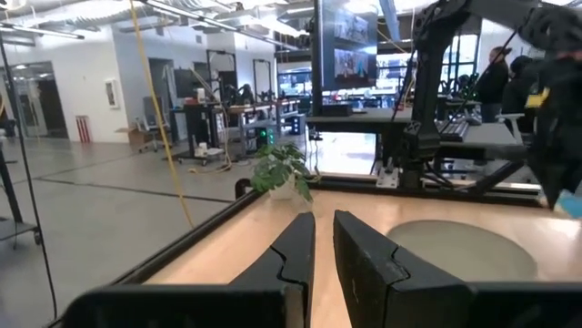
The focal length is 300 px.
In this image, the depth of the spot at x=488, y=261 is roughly 17.1 in.
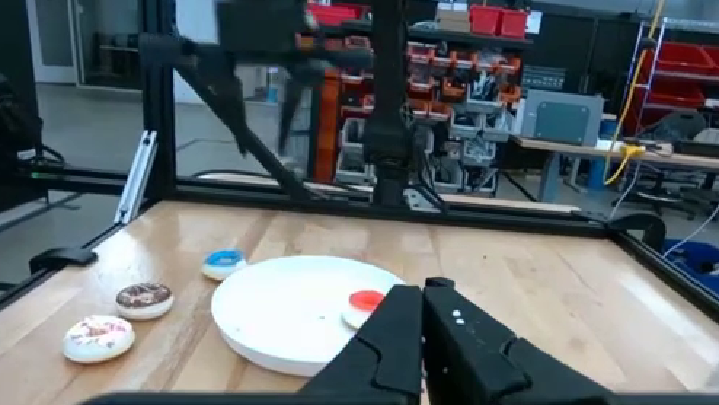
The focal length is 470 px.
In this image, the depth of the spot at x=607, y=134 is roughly 89.8 in.
